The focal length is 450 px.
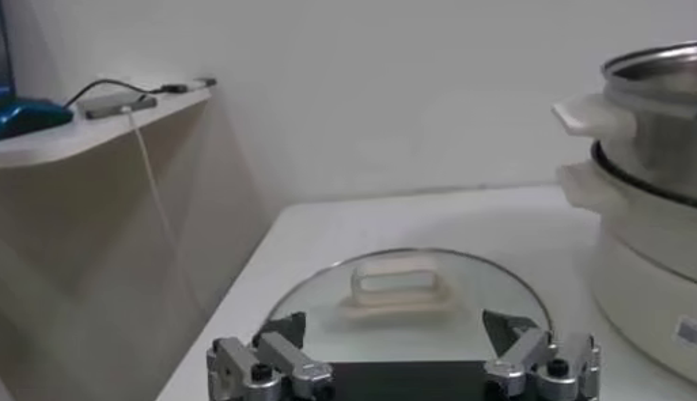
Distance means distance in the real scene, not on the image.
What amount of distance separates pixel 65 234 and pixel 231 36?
524 mm

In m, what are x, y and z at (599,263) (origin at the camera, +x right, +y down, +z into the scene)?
(0.232, 0.057, 0.396)

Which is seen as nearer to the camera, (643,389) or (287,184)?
(643,389)

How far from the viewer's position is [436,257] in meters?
0.54

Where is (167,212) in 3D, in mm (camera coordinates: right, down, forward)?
(-330, 23, 835)

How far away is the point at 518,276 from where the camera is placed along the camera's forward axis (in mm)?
481

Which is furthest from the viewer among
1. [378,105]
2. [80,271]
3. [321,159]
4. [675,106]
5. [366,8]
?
[80,271]

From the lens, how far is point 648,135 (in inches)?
11.60

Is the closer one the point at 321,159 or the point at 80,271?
the point at 321,159

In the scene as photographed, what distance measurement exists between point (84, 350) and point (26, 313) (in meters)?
0.14

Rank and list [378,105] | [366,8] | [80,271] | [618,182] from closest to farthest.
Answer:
[618,182] → [366,8] → [378,105] → [80,271]

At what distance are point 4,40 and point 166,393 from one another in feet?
2.17

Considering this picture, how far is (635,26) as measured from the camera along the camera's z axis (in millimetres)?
597

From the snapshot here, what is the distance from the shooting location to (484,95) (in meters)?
0.67

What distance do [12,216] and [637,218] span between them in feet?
3.42

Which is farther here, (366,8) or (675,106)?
(366,8)

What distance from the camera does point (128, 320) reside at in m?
0.95

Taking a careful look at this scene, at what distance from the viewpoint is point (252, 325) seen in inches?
18.78

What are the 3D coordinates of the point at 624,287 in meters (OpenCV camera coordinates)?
(0.226, 0.071, 0.349)

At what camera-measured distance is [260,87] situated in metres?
0.72

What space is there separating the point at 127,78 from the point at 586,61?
2.351 feet

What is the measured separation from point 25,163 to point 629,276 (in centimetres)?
55.0

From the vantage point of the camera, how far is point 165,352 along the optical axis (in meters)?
0.97
